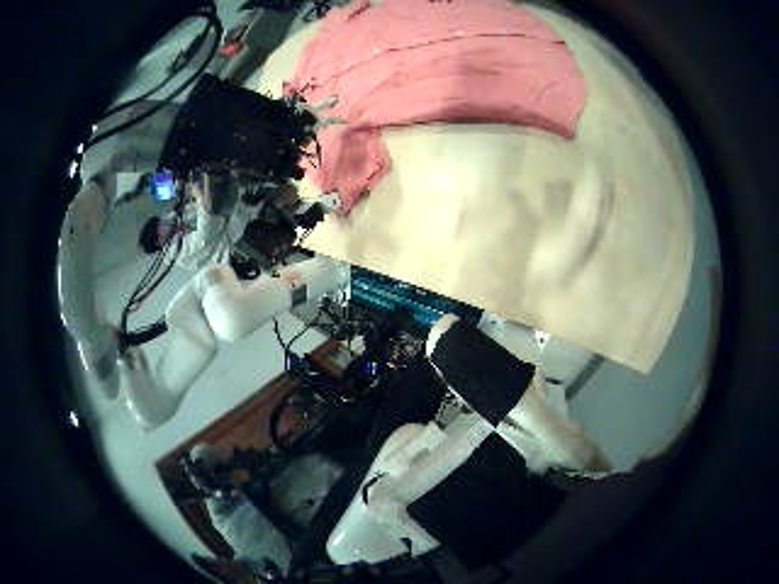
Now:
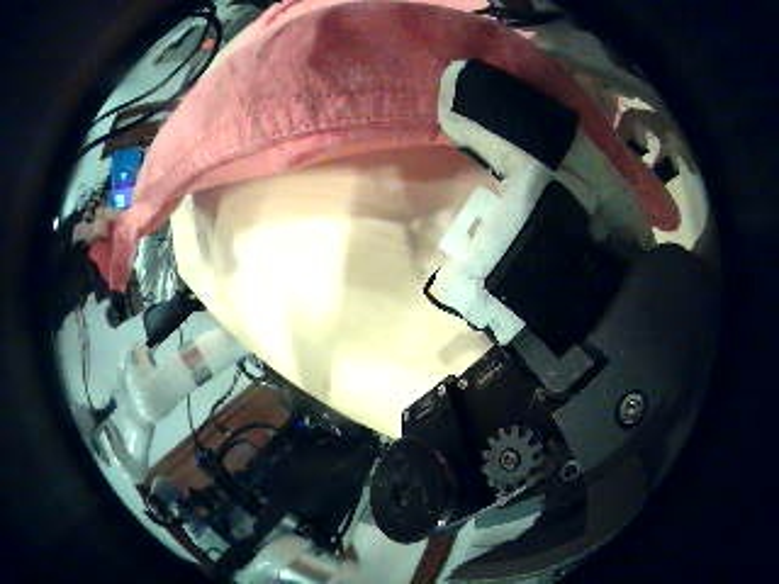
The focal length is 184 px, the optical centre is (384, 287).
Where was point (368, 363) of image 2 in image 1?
[489, 225]
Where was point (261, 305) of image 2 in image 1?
[393, 205]
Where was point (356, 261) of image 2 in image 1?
[484, 156]
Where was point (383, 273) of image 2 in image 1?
[500, 161]
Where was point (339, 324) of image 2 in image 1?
[470, 199]
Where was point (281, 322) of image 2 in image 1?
[413, 214]
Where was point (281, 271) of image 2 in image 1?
[423, 171]
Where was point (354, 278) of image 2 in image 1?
[482, 166]
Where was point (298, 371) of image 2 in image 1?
[417, 260]
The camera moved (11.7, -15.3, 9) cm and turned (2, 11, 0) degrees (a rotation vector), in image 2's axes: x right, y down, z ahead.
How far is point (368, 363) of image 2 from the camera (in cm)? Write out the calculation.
In image 1: (489, 225)
Lens distortion: too large to triangulate
Depth ≈ 17.0 cm
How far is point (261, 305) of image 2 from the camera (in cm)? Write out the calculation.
In image 1: (393, 205)
Lens distortion: too large to triangulate
Depth ≈ 21.2 cm
